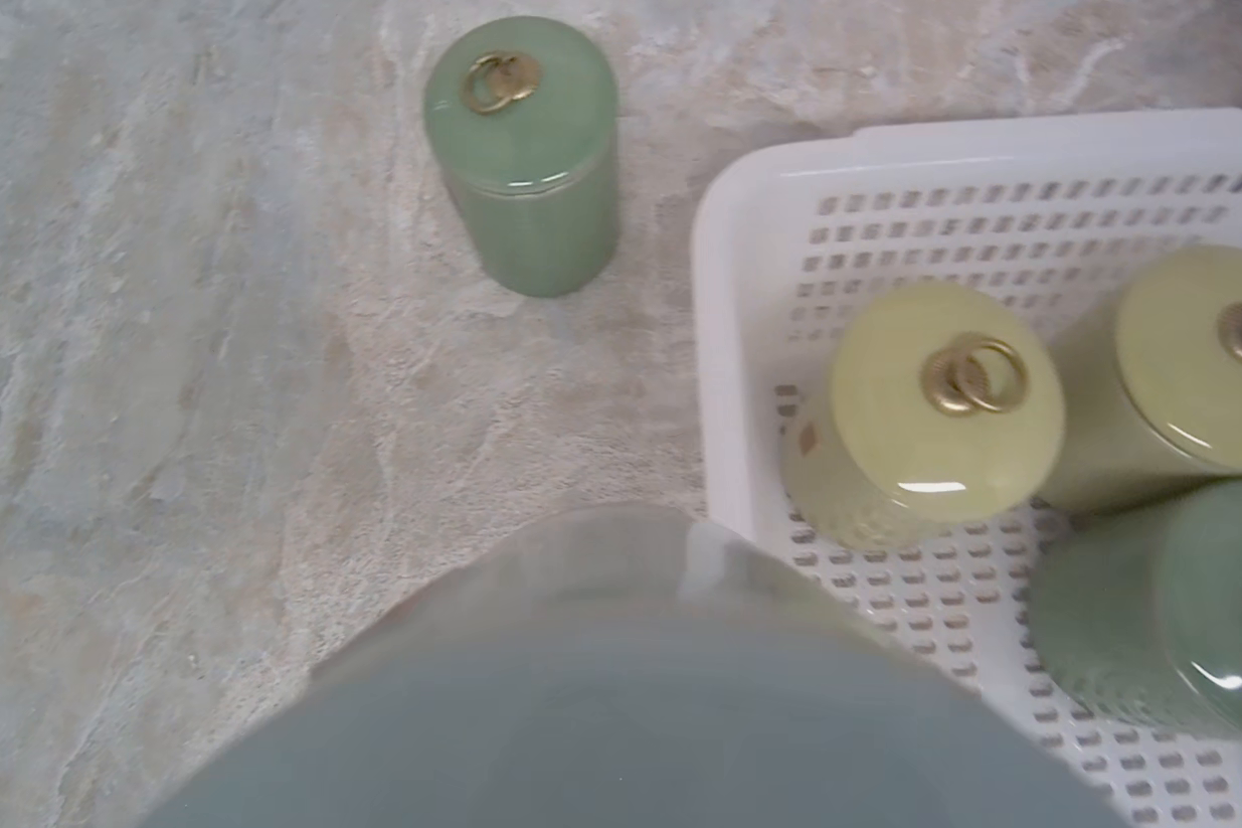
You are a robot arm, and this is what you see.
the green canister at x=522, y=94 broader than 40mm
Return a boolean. True
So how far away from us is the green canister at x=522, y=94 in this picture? 259mm
